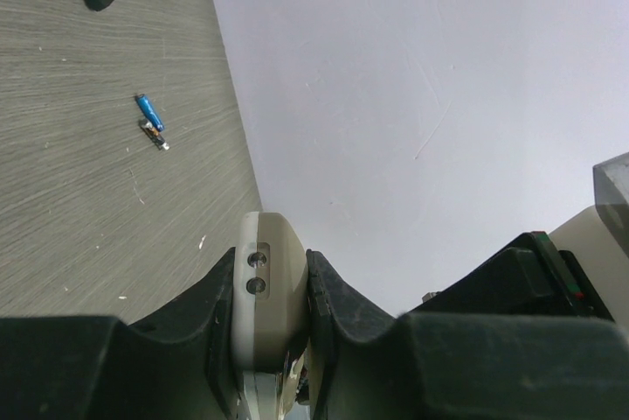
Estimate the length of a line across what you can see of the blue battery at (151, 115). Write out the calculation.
Real size ≈ 4.4 cm
Endpoints: (138, 94), (161, 131)
Apparent size = sqrt((161 - 138)^2 + (131 - 94)^2) = 44 px
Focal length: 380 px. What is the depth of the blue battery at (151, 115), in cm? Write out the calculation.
Depth = focal length * real size / apparent size = 380 * 4.4 / 44 = 38.0 cm
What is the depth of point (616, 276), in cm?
13.7
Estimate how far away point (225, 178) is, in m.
0.59
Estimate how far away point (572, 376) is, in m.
0.03
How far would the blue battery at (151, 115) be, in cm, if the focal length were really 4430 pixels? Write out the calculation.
Depth = focal length * real size / apparent size = 4430 * 4.4 / 44 = 443.0 cm
